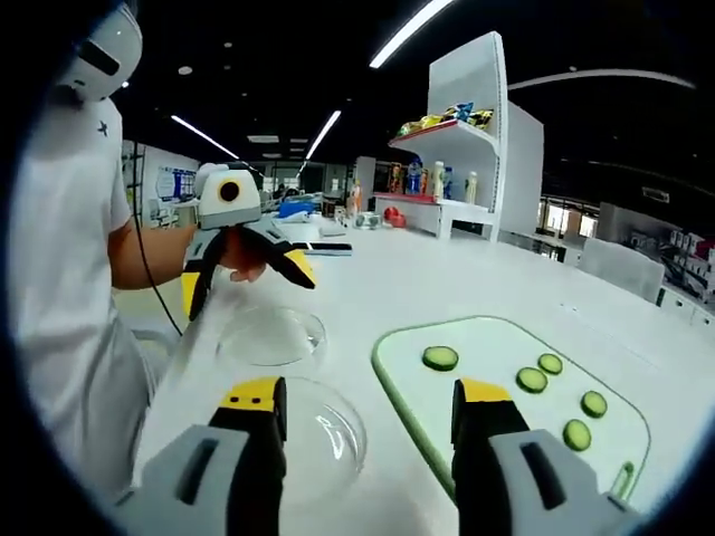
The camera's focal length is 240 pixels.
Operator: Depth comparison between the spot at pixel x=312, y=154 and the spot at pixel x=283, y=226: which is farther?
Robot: The spot at pixel x=312, y=154 is more distant.
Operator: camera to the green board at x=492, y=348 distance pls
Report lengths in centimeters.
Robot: Roughly 21.4 cm from the viewpoint.
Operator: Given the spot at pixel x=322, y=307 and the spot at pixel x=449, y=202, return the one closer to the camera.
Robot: That's the spot at pixel x=322, y=307.
